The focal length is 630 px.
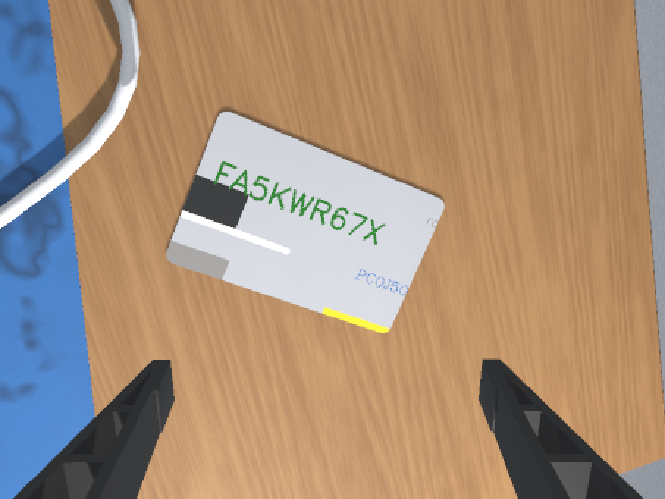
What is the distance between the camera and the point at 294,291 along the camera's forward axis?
222 mm

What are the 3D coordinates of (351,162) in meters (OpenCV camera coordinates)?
(0.006, -0.030, 0.214)

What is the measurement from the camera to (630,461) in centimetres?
27.7

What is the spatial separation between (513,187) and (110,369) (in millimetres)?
157

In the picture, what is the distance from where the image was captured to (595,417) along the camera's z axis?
26.7 cm

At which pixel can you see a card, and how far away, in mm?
[303, 225], 216 mm

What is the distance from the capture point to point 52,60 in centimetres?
18.6

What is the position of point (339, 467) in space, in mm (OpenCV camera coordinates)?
(3, 85, 245)

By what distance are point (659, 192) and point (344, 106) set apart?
103.7cm

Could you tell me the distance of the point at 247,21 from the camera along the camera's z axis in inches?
7.72

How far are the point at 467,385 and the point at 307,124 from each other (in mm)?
120

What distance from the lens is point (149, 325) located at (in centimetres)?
21.4

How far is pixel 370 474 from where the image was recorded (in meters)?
0.25

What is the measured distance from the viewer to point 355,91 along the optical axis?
20.9 centimetres
